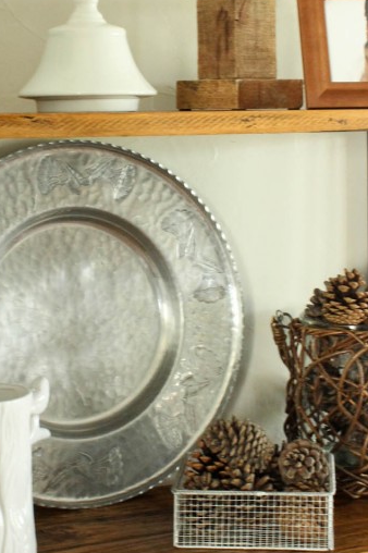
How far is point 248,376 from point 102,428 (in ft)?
0.67

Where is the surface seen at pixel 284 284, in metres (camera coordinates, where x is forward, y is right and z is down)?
(1.36, 0.12, 0.01)

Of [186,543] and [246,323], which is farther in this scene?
[246,323]

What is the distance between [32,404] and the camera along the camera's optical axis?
42.3 inches

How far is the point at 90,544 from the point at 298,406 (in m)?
0.28

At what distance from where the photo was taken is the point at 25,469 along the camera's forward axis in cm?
106

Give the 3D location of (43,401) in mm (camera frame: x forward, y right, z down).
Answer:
(1099, -140, 123)

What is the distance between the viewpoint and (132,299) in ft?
4.06

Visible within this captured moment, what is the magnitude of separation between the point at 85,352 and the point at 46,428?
0.09 meters

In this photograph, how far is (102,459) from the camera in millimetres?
1215

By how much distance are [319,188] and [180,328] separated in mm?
267

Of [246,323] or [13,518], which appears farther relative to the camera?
[246,323]

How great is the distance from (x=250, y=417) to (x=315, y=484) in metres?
0.23

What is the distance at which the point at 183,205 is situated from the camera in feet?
4.08

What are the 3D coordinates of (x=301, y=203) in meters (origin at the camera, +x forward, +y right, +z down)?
(1.36, 0.14, -0.09)

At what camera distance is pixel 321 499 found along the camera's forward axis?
3.66 ft

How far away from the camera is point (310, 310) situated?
1243 millimetres

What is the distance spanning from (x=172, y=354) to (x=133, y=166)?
218mm

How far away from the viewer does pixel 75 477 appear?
1206 mm

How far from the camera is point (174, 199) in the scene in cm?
124
